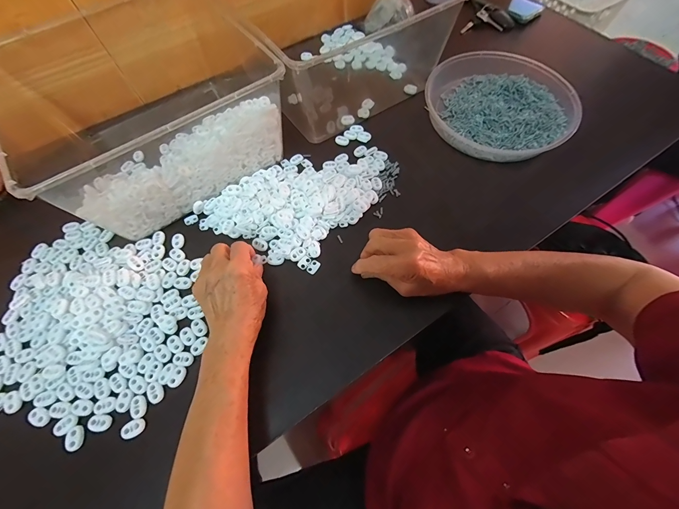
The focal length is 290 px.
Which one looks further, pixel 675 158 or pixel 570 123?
pixel 675 158

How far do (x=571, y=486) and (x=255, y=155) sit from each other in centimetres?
45.6

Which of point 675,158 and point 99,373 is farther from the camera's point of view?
point 675,158

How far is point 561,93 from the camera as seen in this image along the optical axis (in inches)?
19.05

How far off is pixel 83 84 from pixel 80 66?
0.027m

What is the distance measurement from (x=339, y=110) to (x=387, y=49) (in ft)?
0.647

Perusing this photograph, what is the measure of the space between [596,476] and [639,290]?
0.688 feet

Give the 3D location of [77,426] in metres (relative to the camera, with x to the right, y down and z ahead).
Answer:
(-0.274, 0.180, 0.306)

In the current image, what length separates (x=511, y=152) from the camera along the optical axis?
0.433 metres

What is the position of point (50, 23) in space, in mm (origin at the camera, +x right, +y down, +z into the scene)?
(-400, -320, 405)

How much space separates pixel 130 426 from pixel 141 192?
10.13 inches

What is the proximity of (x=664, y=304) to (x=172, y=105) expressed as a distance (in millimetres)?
737

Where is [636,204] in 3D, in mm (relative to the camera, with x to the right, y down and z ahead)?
(950, -160, 938)

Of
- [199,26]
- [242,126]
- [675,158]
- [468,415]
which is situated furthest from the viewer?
[675,158]

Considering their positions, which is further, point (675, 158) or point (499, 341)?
point (675, 158)

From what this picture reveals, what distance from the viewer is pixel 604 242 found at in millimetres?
695

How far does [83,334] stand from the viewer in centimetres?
33.3

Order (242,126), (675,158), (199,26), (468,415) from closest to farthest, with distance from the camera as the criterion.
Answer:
(468,415) < (242,126) < (199,26) < (675,158)

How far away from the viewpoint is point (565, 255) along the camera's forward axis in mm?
342

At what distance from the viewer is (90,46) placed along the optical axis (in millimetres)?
447

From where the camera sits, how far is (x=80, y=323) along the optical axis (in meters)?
0.338

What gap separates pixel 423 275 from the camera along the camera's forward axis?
31.1 centimetres

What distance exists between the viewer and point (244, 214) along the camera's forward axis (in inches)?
15.91
